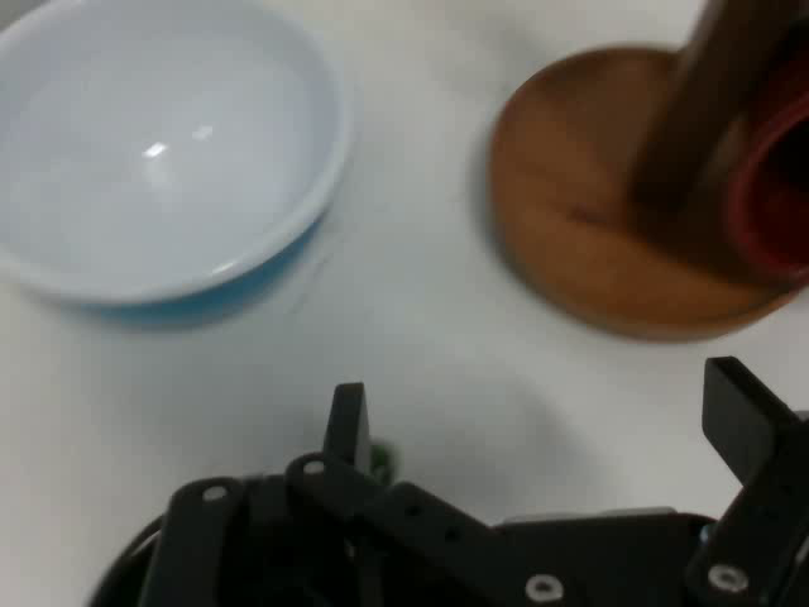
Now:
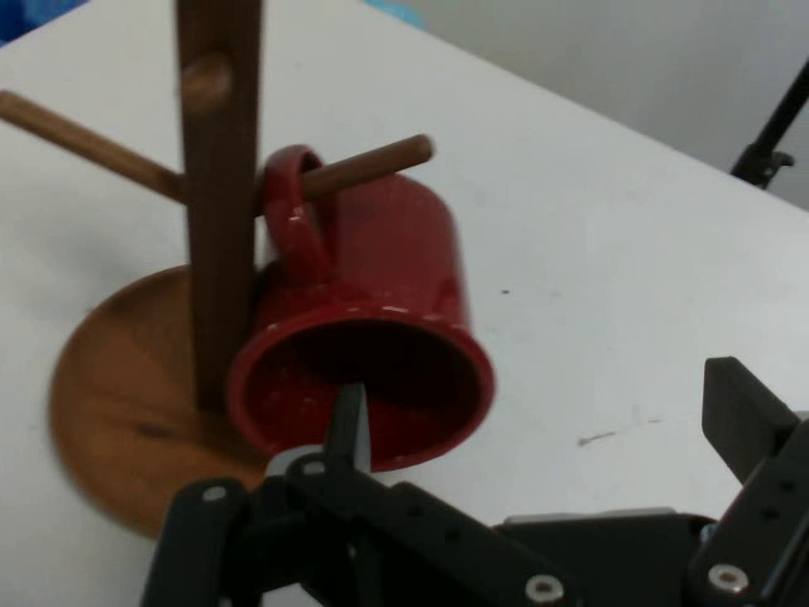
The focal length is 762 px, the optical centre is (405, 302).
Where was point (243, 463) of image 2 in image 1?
[675, 261]
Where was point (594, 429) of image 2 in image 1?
out of view
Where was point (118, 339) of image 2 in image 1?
[545, 120]
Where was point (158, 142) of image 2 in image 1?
out of view
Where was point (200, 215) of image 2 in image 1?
out of view
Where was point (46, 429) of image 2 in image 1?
[475, 199]
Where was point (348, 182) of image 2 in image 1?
out of view
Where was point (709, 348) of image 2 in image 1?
out of view
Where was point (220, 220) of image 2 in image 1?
out of view
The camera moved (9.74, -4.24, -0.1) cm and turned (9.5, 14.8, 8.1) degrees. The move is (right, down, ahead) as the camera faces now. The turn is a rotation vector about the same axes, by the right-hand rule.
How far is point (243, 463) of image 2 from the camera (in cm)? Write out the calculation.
Match in image 1: (675, 261)
Lens distortion: small
Without the rotation = (675, 261) rotated by (-9.5, -14.8, -8.1) degrees = (469, 365)
Disparity in x = 469 - 243 = 226 px
Pixels from centre = 469 - 405 = 64 px
Depth = (focal length * move right - pixels from centre * move ahead) / disparity = (762 * 9.74 - 64 * (-0.1)) / 226 = (7421.88 - (-6.4)) / 226 = 7428.28 / 226 = 32.9 cm
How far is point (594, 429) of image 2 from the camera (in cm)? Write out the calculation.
Match in image 1: out of view, so can't triangulate
Estimated depth ~ 39.5 cm
